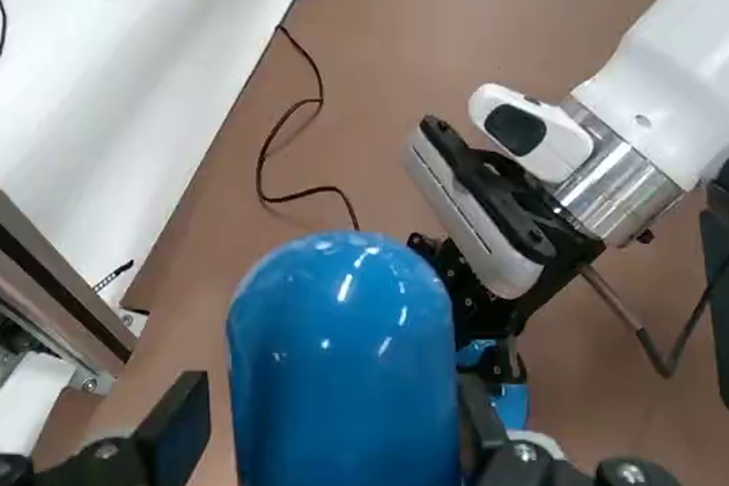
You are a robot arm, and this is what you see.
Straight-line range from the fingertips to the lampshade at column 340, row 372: 4.7 centimeters.
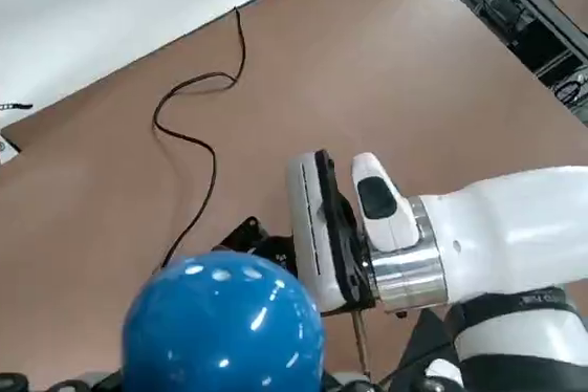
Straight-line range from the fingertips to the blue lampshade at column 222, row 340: 6.0 centimeters.
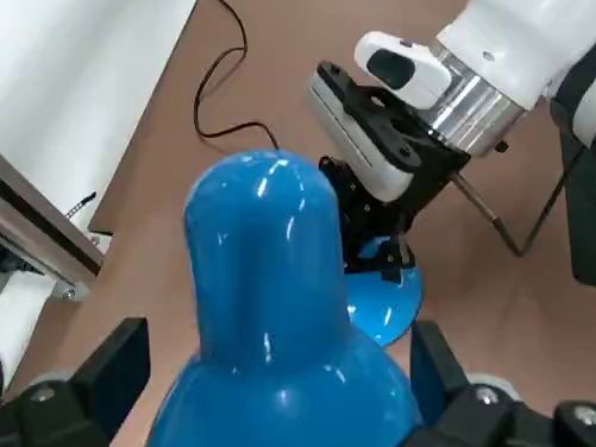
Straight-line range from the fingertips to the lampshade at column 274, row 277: 3.1 centimeters.
